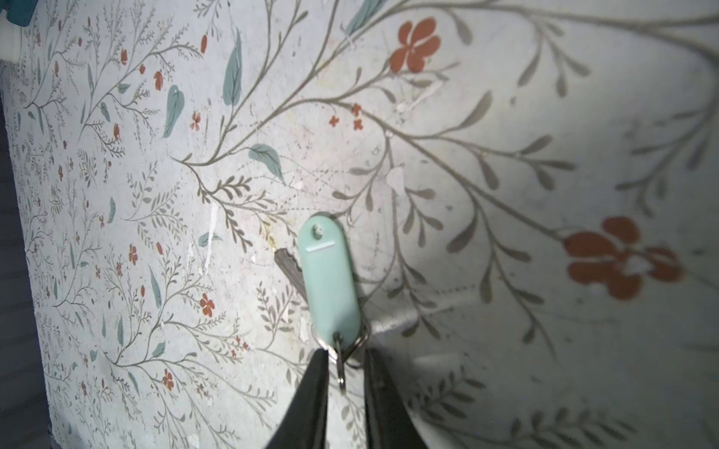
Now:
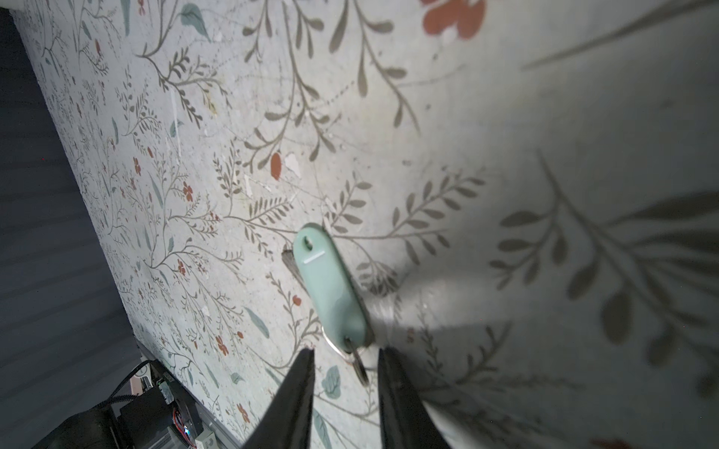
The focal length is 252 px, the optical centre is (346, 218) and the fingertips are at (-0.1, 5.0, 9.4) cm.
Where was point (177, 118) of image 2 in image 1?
[214, 232]
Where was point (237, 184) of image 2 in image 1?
[288, 322]
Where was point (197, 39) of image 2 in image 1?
[267, 176]
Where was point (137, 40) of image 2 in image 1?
[178, 146]
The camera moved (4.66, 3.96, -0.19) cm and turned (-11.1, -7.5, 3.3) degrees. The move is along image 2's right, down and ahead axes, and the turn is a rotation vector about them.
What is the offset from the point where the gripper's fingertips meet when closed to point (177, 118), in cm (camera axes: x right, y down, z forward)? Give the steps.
Same point in image 1: (214, 232)
Lens distortion: small
Without the rotation = (214, 232) rotated by (11.1, 7.5, -3.3) degrees = (253, 190)
Shift in x = 253 - 177 = 76 px
Pixels from centre = 253 - 346 = -93 px
Depth = (focal length * move right - pixels from centre * move ahead) / shift = (252 * 4.66 - (-93) * (-0.19)) / 76 = (1174.32 - 17.67) / 76 = 1156.65 / 76 = 15.2 cm
Right of the camera ~ -10.2 cm
Down from the camera ~ -5.6 cm
From the fingertips = (right, down, depth) - fingertips = (-10.2, -5.6, 15.2) - (-0.1, 5.0, 9.4) = (-10.1, -10.6, 5.8) cm
If I closed now, would that point be between the fingertips? no
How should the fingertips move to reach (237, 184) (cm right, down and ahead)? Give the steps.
Same point in image 1: (288, 322)
Lens distortion: small
Without the rotation = (288, 322) rotated by (11.1, 7.5, -3.3) degrees = (329, 269)
Shift in x = 329 - 237 = 92 px
Pixels from centre = 329 - 346 = -17 px
Depth = (focal length * move right - pixels from centre * move ahead) / shift = (252 * 4.66 - (-17) * (-0.19)) / 92 = (1174.32 - 3.23) / 92 = 1171.09 / 92 = 12.7 cm
Right of the camera = (x - centre x) * depth / focal length = (237 - 346) * 12.7 / 252 = -5.5 cm
Down from the camera = (y - centre y) * depth / focal length = (184 - 218) * 12.7 / 252 = -1.7 cm
From the fingertips = (right, down, depth) - fingertips = (-5.5, -1.7, 12.7) - (-0.1, 5.0, 9.4) = (-5.4, -6.7, 3.3) cm
If I closed now, would that point be between the fingertips? no
